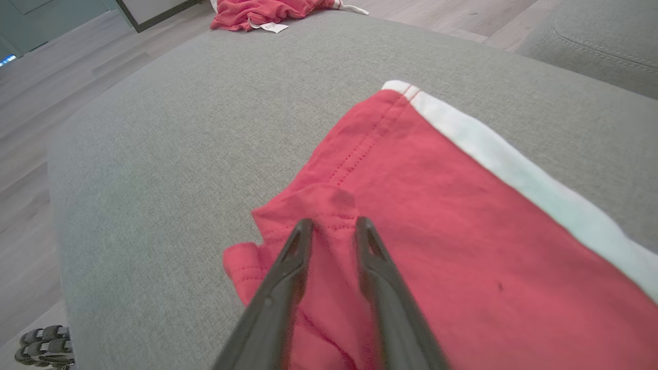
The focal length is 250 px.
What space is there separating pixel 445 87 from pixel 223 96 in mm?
221

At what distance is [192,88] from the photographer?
0.984 ft

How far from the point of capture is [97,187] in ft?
0.823

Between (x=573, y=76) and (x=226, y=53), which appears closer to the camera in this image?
(x=573, y=76)

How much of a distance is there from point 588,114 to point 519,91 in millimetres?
51

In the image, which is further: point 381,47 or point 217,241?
point 381,47

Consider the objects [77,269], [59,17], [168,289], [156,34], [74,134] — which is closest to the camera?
[168,289]

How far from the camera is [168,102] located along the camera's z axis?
0.967 ft

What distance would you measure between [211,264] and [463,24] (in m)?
1.282

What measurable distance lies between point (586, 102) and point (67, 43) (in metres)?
3.124

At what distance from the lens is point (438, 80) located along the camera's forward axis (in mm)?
222

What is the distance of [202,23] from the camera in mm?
1479

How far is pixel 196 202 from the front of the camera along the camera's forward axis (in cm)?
19.9

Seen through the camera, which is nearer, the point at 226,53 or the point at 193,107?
the point at 193,107

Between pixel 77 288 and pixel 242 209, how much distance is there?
0.161 metres

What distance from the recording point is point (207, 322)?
149mm

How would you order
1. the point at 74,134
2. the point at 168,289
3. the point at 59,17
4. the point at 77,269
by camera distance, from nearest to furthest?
the point at 168,289, the point at 77,269, the point at 74,134, the point at 59,17

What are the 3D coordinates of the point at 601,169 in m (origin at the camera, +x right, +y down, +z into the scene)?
(0.167, -0.022, 0.148)

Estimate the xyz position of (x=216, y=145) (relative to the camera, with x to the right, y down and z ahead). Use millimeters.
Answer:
(-102, -55, 229)

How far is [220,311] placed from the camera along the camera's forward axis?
15.1 cm

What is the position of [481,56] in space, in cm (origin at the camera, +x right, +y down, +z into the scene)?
(15.1, -14.8, 24.6)

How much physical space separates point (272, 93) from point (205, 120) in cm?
7.2

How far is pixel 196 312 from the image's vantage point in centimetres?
15.5
